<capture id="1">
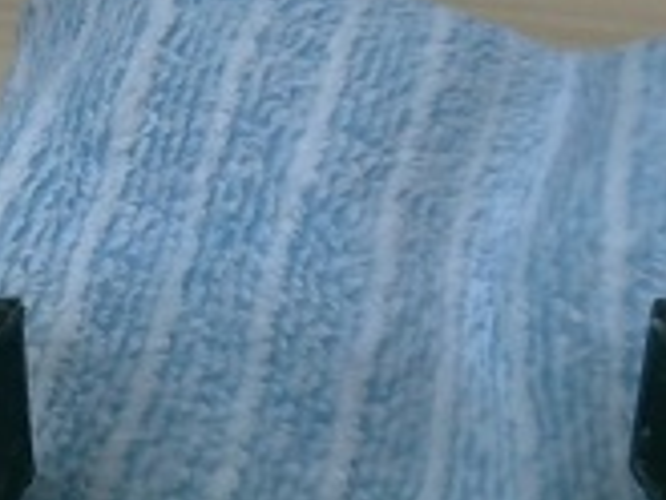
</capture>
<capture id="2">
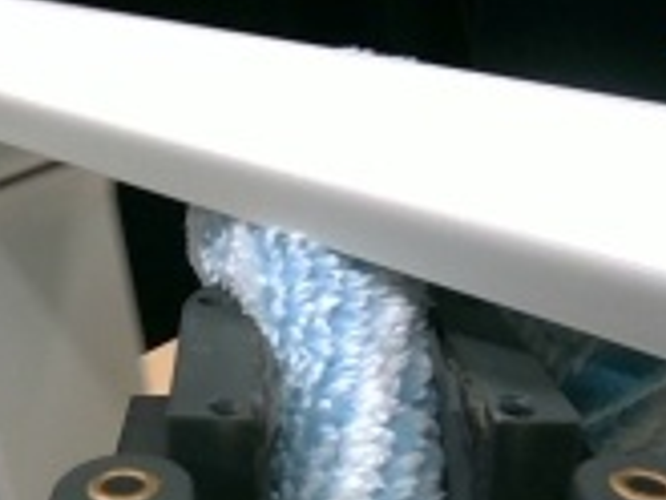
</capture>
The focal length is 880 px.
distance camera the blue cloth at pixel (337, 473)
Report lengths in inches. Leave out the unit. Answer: 3.2
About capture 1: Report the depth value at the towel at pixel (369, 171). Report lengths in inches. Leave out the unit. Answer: 4.5
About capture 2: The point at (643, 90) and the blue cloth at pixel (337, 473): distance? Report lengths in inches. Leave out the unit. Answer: 70.2
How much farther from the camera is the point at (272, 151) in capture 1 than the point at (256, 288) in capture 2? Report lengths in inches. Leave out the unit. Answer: 0.8
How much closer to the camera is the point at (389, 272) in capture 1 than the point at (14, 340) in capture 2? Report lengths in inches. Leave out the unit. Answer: 2.1
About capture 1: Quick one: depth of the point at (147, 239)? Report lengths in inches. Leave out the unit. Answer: 4.1
